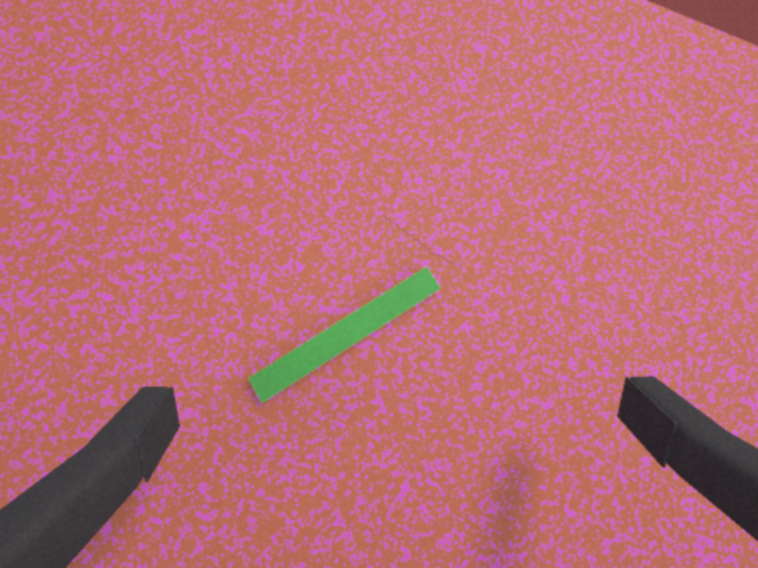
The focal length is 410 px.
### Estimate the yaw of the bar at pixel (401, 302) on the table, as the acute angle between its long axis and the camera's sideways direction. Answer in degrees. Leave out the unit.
32

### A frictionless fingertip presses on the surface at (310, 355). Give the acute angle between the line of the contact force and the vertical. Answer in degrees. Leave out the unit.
0

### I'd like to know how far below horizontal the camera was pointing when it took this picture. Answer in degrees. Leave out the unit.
82

